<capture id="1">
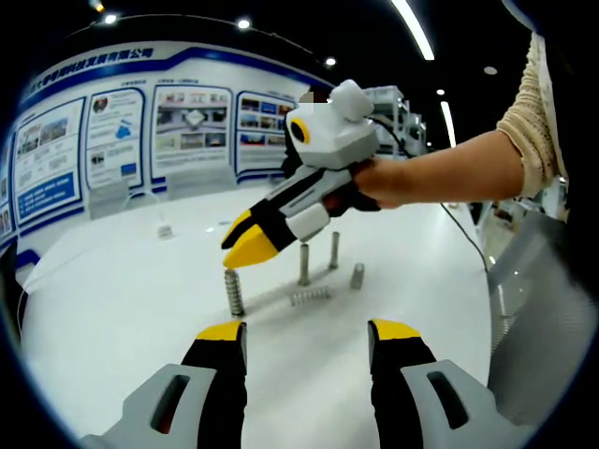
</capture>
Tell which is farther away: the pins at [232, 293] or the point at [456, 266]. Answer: the point at [456, 266]
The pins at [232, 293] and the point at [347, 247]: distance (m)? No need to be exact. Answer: roughly 0.25 m
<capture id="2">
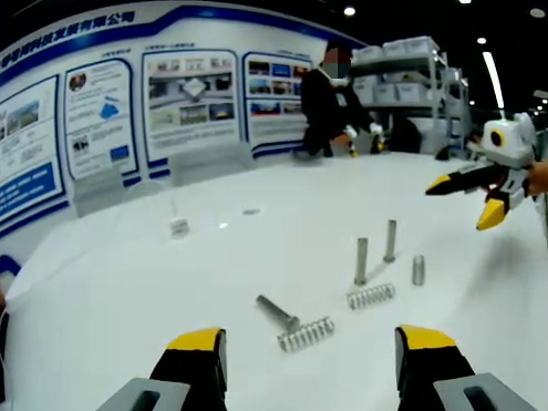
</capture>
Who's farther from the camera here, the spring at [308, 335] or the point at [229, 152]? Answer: the point at [229, 152]
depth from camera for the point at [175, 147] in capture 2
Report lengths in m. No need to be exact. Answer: roughly 1.95 m
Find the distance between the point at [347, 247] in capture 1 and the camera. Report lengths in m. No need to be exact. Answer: roughly 0.38 m
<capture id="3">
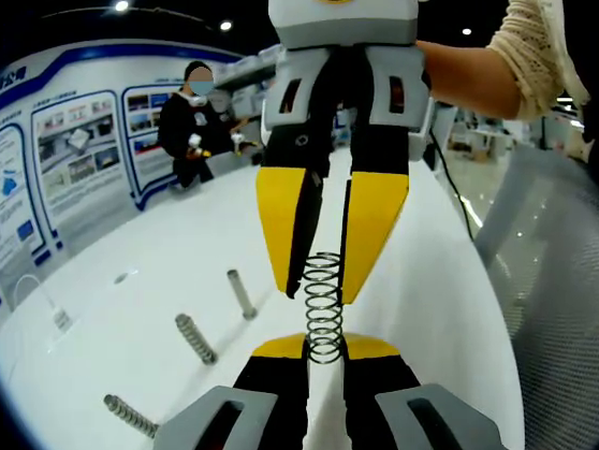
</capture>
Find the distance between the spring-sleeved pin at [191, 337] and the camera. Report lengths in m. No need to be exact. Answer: roughly 0.16 m
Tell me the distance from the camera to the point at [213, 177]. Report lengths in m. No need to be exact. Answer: roughly 1.31 m
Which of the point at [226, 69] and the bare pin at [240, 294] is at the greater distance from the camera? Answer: the point at [226, 69]
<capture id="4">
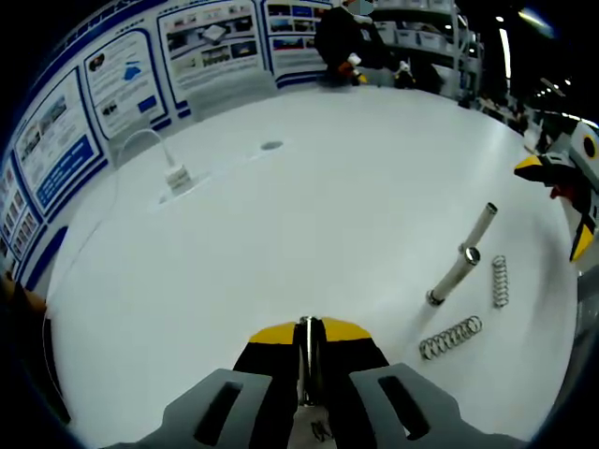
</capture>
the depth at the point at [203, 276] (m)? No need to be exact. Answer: roughly 0.16 m
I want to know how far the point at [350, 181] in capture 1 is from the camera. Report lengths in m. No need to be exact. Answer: roughly 0.16 m
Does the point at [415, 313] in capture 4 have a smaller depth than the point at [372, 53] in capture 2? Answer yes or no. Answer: yes
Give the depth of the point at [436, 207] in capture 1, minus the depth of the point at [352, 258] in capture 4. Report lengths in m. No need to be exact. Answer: 0.69 m
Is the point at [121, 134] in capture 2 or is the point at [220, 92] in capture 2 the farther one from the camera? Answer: the point at [220, 92] in capture 2
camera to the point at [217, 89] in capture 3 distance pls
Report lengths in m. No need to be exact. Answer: roughly 2.50 m
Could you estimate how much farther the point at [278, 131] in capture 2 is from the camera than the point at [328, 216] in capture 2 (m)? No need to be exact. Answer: roughly 2.03 m
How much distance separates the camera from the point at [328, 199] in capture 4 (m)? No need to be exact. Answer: roughly 0.21 m
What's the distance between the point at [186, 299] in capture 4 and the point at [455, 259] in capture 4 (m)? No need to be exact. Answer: roughly 0.24 m
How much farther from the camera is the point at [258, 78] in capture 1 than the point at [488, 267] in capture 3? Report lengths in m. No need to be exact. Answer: 1.73 m
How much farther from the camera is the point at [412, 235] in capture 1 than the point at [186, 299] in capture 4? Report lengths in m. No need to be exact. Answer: 0.31 m
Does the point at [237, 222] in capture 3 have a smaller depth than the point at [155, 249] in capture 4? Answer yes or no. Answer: no
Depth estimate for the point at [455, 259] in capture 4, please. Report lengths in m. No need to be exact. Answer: roughly 0.14 m
